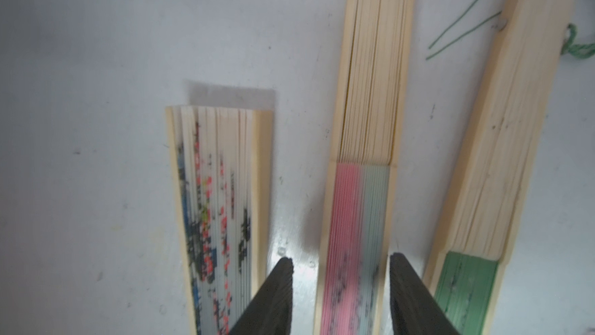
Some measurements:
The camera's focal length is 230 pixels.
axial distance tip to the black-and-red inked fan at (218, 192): 9 mm
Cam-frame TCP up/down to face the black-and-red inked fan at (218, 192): up
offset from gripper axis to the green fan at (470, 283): right 66 mm, down 8 mm
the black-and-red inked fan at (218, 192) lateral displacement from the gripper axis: left 40 mm
